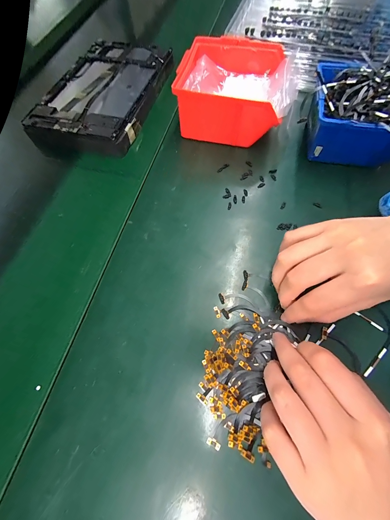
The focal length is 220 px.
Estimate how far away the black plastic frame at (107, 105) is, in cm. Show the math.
Edges: (157, 47), (56, 156)
Actual span ≈ 24.1 cm
Apparent span = √((157 − 56)² + (156 − 47)²) = 149 px
Distance = focal length × actual span ÷ apparent span = 220 × 24.1 ÷ 149 = 35.6 cm
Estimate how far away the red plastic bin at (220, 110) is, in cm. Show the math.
Edges: (179, 118), (281, 118)
Actual span ≈ 14.0 cm
Apparent span = 281 − 179 = 102 px
Distance = focal length × actual span ÷ apparent span = 220 × 14.0 ÷ 102 = 30.2 cm
